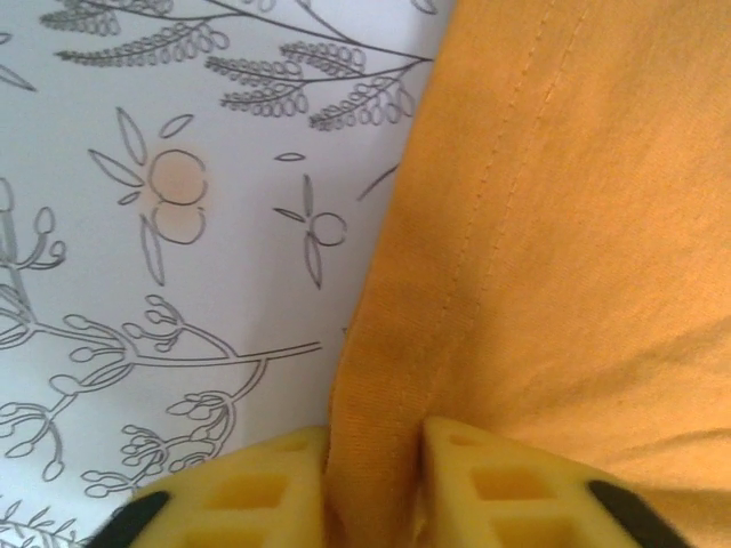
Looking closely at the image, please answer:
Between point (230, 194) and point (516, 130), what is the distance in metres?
0.054

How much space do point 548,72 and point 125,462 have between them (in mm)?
113

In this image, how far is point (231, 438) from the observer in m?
0.092

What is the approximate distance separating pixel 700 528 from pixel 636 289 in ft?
0.204

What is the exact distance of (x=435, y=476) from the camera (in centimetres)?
7.3

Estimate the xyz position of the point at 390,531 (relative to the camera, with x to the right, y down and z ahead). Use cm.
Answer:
(0.4, 5.0, 8.6)

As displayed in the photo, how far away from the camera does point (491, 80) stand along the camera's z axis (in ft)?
0.258

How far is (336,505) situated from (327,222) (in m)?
0.053

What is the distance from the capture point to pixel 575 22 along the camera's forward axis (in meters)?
0.078

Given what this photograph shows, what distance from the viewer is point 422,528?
0.296 ft

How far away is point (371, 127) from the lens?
0.082 meters

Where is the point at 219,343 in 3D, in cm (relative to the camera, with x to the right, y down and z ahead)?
(-3.0, 1.4, 8.8)

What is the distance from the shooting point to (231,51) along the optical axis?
3.10 inches

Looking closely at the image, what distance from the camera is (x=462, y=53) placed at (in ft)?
0.256

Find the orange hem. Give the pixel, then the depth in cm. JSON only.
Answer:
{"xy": [377, 411], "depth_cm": 8.3}
